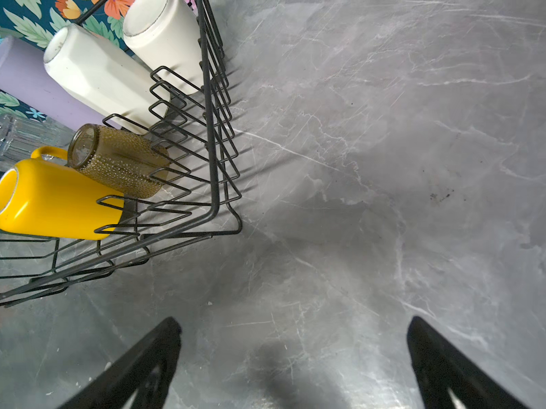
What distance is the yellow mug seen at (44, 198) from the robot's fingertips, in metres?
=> 0.306 metres.
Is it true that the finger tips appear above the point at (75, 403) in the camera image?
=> Yes.
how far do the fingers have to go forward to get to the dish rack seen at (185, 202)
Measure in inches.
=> 8.2 inches.
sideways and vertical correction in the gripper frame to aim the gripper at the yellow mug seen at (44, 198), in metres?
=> Left 0.262 metres; down 0.021 metres.
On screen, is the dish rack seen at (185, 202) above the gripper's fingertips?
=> Yes.
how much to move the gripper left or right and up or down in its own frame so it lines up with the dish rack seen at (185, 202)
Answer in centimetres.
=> Left 13.7 centimetres; down 5.3 centimetres.
